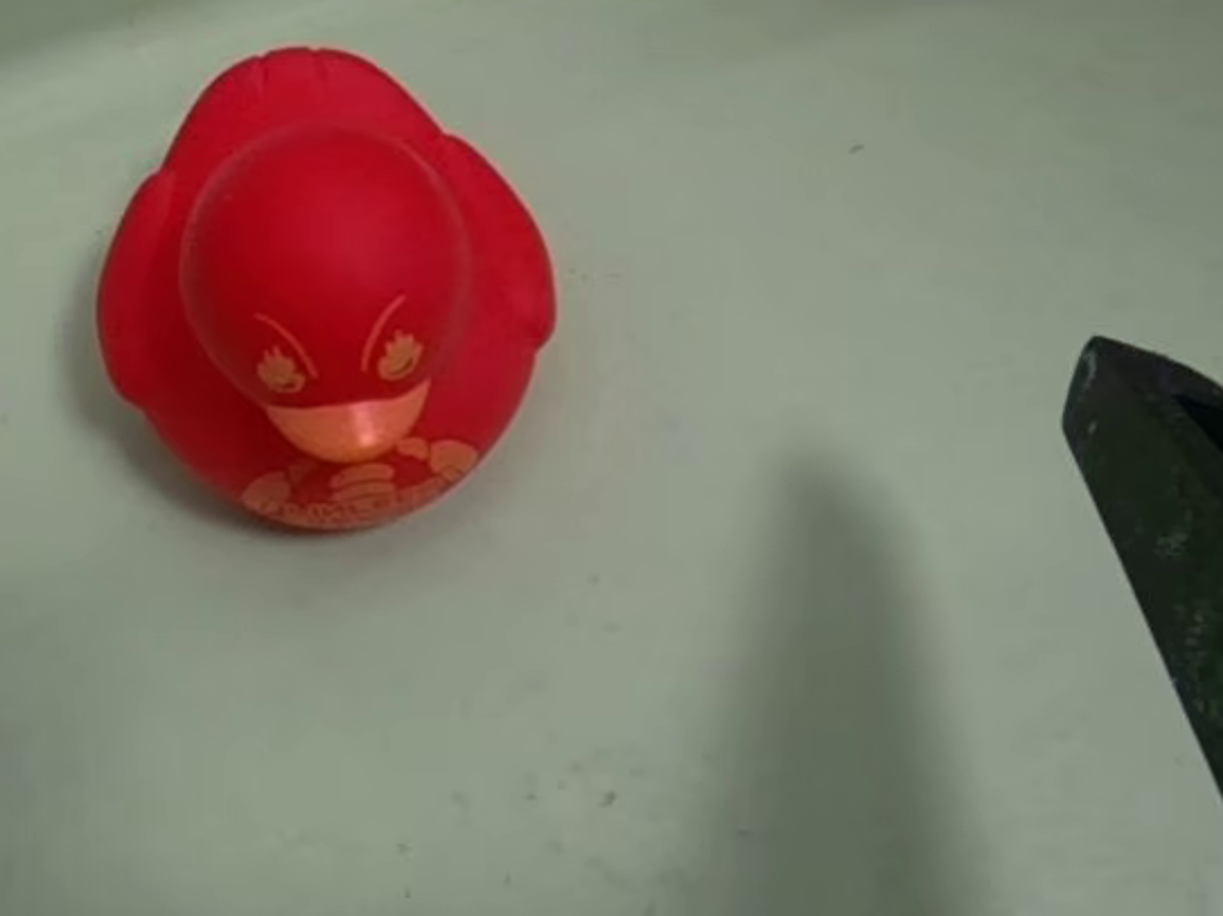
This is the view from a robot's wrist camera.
Side to side, the width of the small red rubber duck is about 4.6 centimetres.
